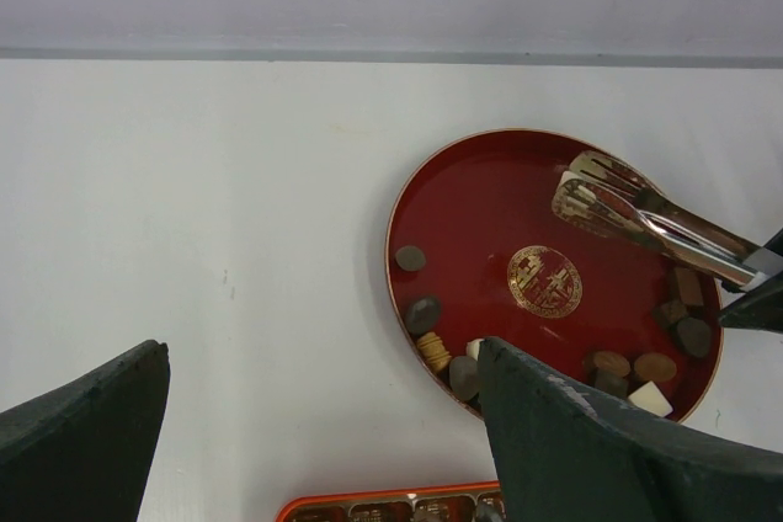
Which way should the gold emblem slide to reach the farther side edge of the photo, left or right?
left
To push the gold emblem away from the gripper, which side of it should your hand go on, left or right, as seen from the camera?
left
